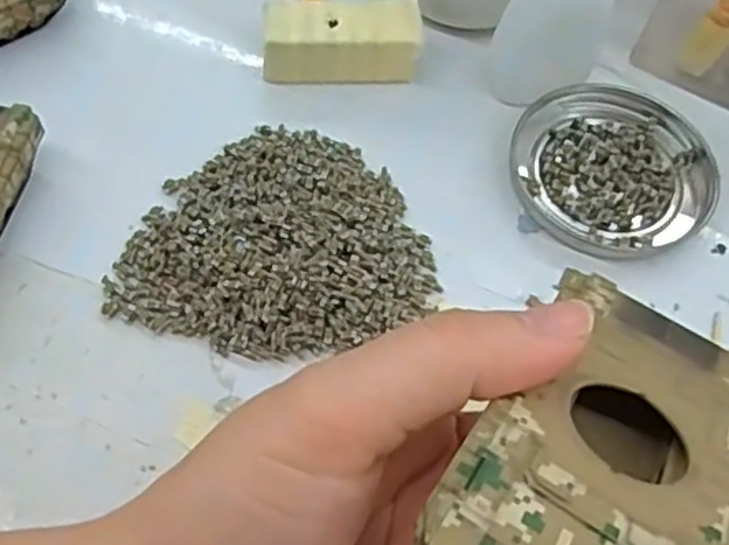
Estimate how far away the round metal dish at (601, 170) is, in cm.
31.8
